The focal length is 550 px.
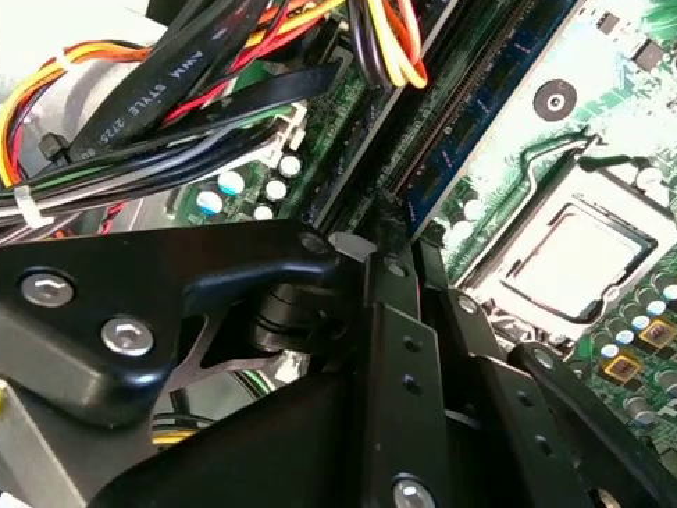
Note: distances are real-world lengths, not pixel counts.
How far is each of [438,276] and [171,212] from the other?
3.81 inches

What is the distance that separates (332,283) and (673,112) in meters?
0.114

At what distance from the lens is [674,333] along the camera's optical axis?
18.4 cm

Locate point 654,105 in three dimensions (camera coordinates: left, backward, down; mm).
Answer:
(-89, -153, -42)

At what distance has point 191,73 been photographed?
0.316 feet

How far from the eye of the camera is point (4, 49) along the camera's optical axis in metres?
0.175

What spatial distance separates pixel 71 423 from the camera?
0.068 metres

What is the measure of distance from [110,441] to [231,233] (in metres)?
0.046

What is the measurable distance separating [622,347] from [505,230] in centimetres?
6.7

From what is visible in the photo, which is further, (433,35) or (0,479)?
(433,35)

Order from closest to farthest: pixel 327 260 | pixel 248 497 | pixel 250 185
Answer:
1. pixel 248 497
2. pixel 327 260
3. pixel 250 185

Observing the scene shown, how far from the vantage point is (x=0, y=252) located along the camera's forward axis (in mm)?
73

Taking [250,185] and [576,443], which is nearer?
[576,443]

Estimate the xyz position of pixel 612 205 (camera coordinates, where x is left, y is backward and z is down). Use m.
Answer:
(-0.083, -0.164, -0.015)

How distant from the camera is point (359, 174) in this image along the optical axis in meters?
0.166

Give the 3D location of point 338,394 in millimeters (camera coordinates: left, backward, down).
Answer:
(0, -83, 21)

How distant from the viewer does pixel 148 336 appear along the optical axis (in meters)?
0.072

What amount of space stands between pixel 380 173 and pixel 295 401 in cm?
10.0

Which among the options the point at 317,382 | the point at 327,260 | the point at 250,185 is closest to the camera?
the point at 317,382

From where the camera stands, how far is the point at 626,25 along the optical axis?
0.143 meters

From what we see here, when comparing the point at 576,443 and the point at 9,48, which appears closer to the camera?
the point at 576,443

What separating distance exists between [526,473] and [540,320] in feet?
0.396

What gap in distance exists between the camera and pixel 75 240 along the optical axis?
82 mm
